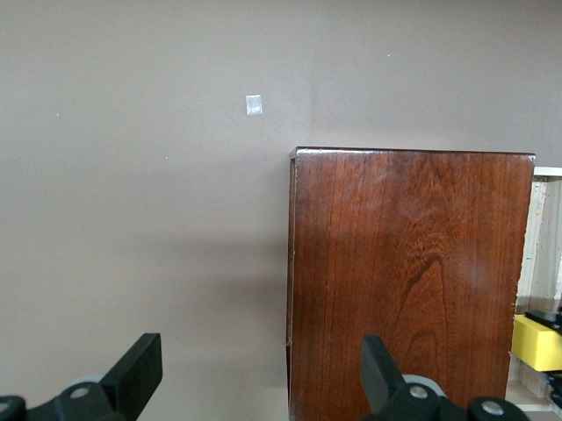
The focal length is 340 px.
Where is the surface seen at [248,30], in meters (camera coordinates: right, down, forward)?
(-0.054, -0.288, 0.529)

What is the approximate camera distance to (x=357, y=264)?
37.1 centimetres

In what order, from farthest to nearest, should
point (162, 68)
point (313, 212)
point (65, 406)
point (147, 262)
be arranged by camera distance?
point (147, 262) > point (162, 68) > point (313, 212) > point (65, 406)

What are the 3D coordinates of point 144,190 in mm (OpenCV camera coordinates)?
(-231, -39, 563)

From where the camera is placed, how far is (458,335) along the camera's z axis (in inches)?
15.17

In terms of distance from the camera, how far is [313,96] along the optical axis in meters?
0.546

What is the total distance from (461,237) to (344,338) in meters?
0.170

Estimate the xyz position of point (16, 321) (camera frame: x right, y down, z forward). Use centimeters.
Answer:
(-46.8, 18.8, 59.1)

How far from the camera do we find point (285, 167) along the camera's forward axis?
56.2 centimetres

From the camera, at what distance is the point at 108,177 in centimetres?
55.8

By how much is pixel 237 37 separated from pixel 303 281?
0.397 metres

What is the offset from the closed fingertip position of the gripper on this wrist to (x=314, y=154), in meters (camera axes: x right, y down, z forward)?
(0.043, -0.124, 0.190)

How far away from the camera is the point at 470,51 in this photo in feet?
1.773

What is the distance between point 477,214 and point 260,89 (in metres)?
0.364

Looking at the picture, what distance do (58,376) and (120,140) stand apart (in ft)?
1.442

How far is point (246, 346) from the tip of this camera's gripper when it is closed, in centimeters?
48.0

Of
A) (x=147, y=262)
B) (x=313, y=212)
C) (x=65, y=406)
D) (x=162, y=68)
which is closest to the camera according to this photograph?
(x=65, y=406)

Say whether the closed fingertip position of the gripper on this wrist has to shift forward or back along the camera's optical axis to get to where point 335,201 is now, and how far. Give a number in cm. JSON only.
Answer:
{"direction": "forward", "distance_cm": 19.6}

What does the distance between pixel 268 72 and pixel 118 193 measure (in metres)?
0.316

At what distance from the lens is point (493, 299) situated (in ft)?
1.246

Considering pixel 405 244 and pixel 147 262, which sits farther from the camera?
pixel 147 262

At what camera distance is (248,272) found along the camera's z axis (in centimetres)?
58.7

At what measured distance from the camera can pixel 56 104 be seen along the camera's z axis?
21.24 inches

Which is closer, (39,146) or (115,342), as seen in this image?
(39,146)

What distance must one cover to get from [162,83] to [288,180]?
9.93 inches

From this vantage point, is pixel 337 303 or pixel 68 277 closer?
pixel 337 303

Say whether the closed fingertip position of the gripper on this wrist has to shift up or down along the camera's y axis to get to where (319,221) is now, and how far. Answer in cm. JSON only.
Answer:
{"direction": "up", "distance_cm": 5.5}
